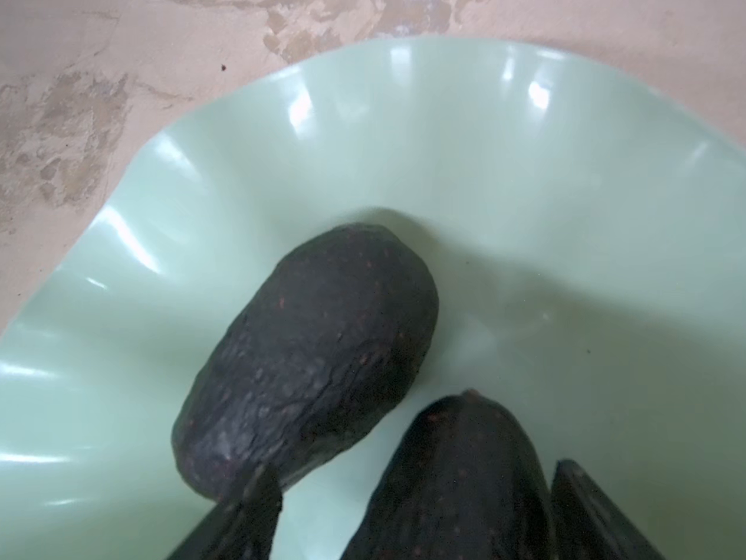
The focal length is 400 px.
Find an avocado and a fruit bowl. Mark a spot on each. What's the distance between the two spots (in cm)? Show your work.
Avocado: at (316, 359), depth ≈ 10.1 cm
Fruit bowl: at (702, 349), depth ≈ 9.6 cm
Difference in the image plane ≈ 9.4 cm
Depth difference = 10.1 − 9.6 = 0.5 cm
Distance = √(difference in the image plane² + depth difference²) = √(9.4² + 0.5²) = 9.4 cm
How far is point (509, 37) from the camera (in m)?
0.175
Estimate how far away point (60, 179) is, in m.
0.228
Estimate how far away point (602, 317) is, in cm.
11.7
